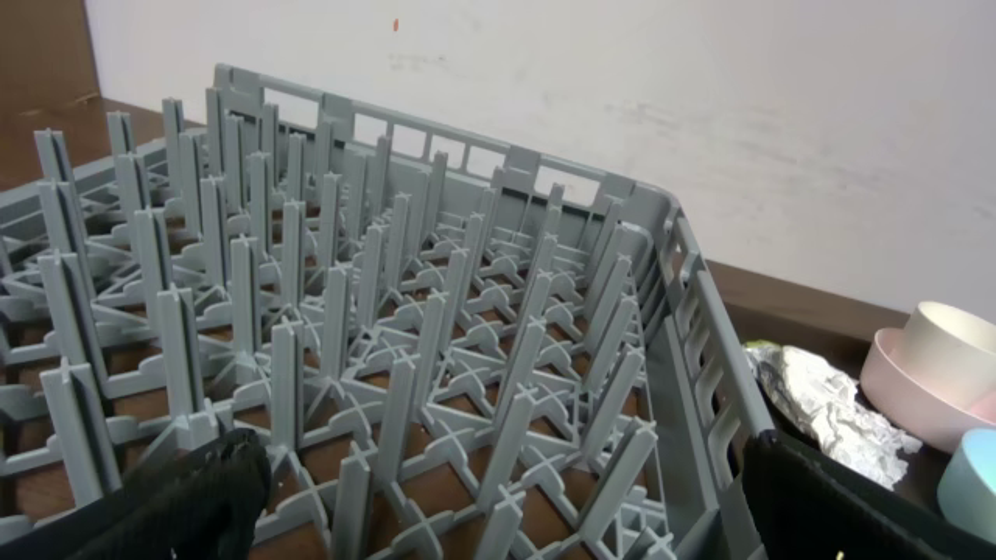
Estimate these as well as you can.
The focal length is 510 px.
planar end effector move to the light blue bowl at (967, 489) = 29.2 cm to the right / 18.3 cm down
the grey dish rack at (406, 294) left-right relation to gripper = left
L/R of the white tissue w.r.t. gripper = right
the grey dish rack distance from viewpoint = 40.5 cm
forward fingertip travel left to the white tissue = 23.4 cm
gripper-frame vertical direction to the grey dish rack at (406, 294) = down
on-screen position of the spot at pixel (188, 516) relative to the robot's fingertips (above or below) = below
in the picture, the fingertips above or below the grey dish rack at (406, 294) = below
